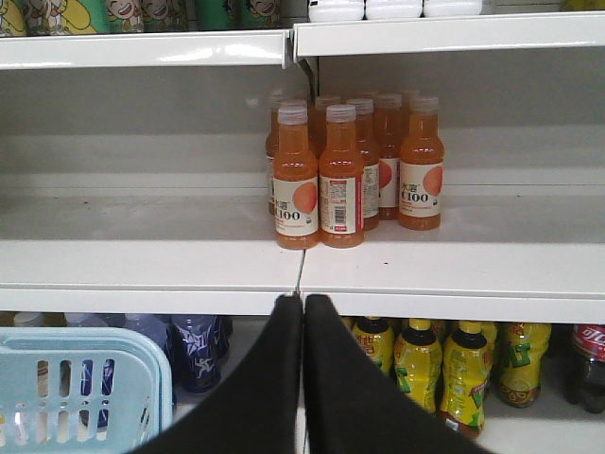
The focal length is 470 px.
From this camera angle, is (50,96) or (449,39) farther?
(50,96)

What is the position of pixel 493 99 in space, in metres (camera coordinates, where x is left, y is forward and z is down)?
(-0.331, 0.801, -0.194)

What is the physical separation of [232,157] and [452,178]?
40.8cm

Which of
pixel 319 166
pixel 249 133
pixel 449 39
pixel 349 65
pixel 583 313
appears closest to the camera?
pixel 449 39

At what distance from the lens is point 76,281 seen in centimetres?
60.5

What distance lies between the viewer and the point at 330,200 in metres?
0.646

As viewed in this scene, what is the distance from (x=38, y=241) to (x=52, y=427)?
0.408 meters

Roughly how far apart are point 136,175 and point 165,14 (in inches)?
13.63

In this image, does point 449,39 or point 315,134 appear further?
point 315,134

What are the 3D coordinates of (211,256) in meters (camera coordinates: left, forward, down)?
(0.125, 0.663, 0.062)

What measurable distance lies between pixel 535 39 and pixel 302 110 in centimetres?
28.4

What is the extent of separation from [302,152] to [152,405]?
1.238ft

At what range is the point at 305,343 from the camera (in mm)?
97

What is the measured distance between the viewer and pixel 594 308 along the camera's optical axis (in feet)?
1.746

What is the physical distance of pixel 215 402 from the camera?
0.071 meters

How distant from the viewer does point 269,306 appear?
579mm

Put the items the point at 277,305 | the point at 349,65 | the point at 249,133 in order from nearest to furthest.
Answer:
the point at 277,305 < the point at 349,65 < the point at 249,133

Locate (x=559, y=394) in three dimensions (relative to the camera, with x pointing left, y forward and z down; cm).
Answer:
(-43.4, 78.6, 30.3)

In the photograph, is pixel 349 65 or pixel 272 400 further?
pixel 349 65

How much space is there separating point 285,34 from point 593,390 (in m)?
0.707

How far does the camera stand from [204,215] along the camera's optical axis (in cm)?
81.0

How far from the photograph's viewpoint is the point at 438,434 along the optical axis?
2.45 inches

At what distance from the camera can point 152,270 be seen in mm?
631
